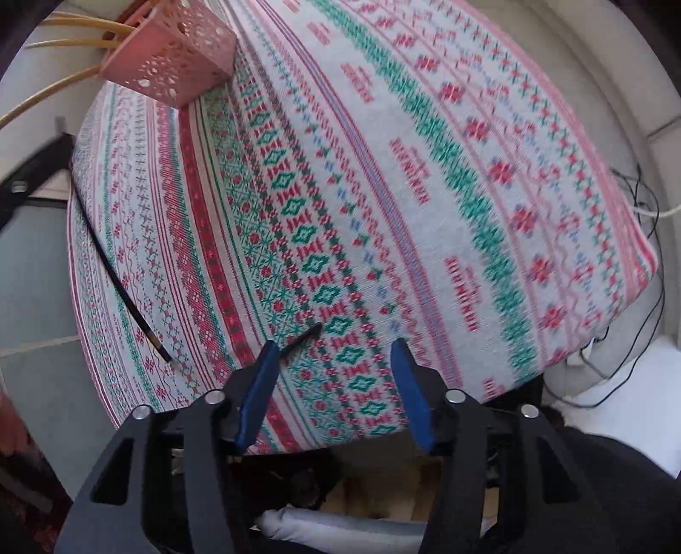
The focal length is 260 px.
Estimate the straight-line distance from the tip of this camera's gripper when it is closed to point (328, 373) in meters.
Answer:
0.018

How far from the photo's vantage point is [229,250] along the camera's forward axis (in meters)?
0.152

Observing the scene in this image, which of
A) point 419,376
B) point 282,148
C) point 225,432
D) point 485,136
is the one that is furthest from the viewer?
point 282,148

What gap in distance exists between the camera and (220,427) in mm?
65

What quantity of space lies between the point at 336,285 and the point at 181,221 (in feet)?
0.406

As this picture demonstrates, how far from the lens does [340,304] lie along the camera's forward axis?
13.5cm

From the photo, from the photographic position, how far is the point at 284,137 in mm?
138

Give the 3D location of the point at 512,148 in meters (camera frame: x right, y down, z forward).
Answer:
(0.096, -0.072, 0.105)

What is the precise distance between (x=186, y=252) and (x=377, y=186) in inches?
5.26

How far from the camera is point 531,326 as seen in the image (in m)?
0.108

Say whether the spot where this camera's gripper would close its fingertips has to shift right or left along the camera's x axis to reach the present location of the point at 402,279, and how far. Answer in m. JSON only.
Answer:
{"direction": "right", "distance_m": 0.031}

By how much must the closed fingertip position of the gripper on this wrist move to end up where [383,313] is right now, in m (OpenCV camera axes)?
(0.023, -0.021, 0.000)

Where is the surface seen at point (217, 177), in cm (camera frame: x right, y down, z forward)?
(-7.9, -6.9, 15.3)

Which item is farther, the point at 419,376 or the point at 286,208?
the point at 286,208

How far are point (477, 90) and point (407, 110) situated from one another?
4.9cm

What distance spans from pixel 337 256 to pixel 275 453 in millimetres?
141

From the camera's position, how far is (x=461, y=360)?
0.392 ft

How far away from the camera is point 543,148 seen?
3.89 inches

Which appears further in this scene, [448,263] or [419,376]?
[448,263]

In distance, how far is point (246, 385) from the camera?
0.276 ft

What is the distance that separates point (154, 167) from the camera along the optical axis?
173mm

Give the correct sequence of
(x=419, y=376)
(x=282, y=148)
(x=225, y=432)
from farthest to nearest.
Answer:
(x=282, y=148), (x=419, y=376), (x=225, y=432)

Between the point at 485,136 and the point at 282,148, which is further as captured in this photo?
the point at 282,148

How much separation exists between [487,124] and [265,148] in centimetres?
13.1

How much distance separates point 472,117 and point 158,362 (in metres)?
0.285

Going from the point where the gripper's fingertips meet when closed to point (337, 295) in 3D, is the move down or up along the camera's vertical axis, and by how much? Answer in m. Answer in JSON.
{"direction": "up", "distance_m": 0.029}

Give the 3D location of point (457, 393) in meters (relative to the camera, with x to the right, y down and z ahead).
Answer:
(0.041, 0.037, 0.075)
